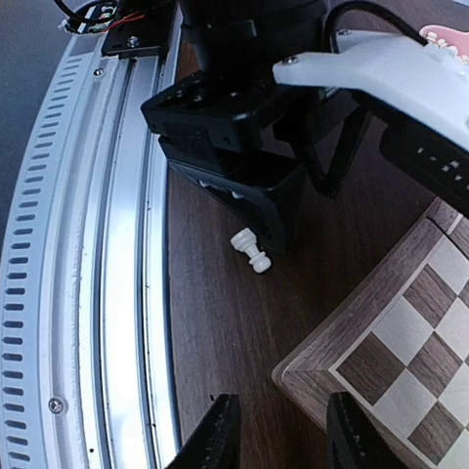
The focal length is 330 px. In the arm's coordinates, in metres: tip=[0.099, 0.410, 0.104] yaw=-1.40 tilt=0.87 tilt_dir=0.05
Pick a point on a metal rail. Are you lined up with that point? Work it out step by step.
Metal rail: at (88, 293)
Where the gripper would land if lowered straight down: (262, 396)
Error right in the image ~ -0.111 m
Error up in the image ~ 0.055 m
Image right, in the arm's axes = (cos(yaw), sin(yaw)) = (cos(-1.40), sin(-1.40)) = (0.170, -0.985)
Image up, in the arm's axes = (-sin(yaw), cos(yaw)) = (0.985, 0.170)
Move = error right * image right + error up * image up = -0.111 * (0.170, -0.985) + 0.055 * (0.985, 0.170) = (0.035, 0.119) m
Goal = tip + move = (0.099, 0.410) + (0.035, 0.119) = (0.134, 0.529) m
Distance to move = sqrt(0.035**2 + 0.119**2) = 0.124 m
Lined up (within 0.02 m)? 0.124 >= 0.02, so no
